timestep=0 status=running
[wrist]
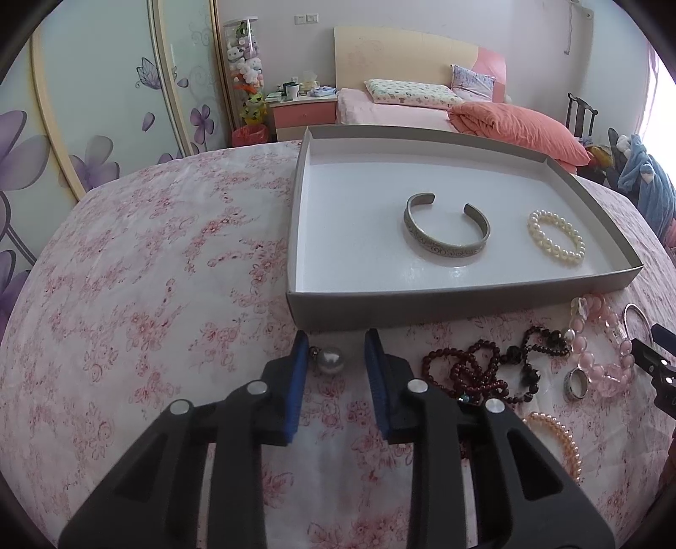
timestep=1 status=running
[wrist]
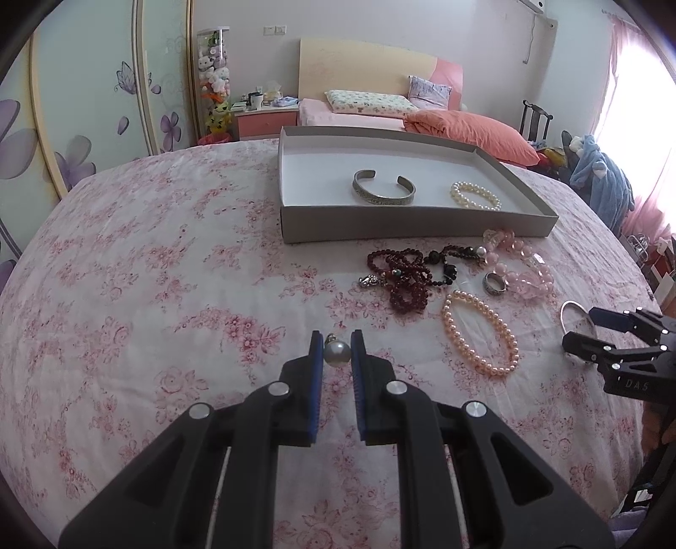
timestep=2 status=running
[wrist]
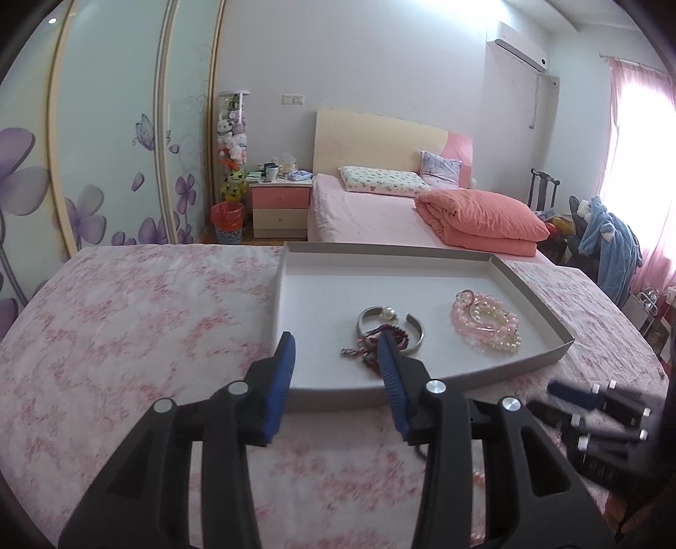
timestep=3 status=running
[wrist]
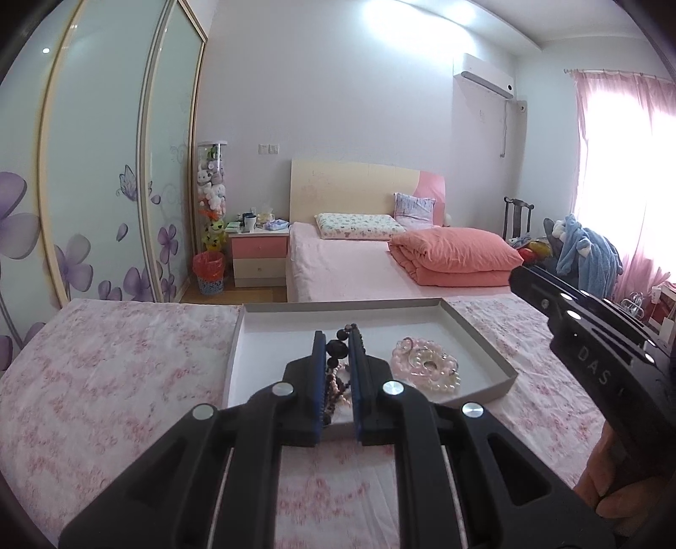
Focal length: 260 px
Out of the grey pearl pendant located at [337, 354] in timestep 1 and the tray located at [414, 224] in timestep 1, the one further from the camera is the tray.
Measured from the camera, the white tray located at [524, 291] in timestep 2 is 0.29 m away.
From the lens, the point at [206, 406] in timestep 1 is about 0.06 m away.
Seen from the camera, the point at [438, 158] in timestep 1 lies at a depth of 0.35 m.
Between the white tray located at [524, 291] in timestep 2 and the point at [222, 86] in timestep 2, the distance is 2.32 m.
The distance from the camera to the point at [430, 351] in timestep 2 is 0.23 m.
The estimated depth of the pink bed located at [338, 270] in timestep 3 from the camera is 1.36 m.
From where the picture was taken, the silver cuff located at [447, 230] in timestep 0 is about 0.18 m away.
